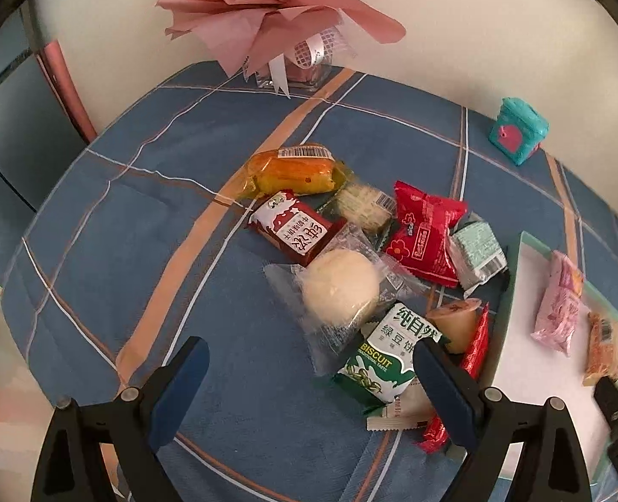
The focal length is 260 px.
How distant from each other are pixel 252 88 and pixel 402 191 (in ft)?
1.123

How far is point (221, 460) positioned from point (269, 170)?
0.830 feet

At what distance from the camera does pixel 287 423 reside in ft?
0.540

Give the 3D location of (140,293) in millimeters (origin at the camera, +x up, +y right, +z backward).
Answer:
(-39, -165, -215)

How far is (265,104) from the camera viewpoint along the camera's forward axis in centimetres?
35.6

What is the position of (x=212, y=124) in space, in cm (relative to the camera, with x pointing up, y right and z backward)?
(18.8, -14.1, -33.7)

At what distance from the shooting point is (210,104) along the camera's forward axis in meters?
0.371

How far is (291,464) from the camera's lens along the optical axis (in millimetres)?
148

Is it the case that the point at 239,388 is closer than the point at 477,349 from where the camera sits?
No

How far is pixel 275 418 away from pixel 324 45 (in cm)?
40.5

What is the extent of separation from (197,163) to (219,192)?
68 mm

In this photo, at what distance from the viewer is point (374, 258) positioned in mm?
182

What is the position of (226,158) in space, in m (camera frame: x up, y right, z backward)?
(0.114, -0.100, -0.296)

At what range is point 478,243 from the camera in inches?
7.91

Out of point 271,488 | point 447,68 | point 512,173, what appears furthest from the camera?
point 447,68

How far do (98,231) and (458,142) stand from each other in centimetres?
50.2

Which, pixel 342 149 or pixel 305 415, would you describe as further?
pixel 342 149

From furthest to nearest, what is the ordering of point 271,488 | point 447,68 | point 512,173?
point 447,68 → point 512,173 → point 271,488

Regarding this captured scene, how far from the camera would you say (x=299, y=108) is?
1.132ft

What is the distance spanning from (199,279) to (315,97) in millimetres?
322

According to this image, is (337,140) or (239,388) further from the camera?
(337,140)

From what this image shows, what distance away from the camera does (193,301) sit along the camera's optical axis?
0.212 m

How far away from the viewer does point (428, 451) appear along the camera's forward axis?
145 mm
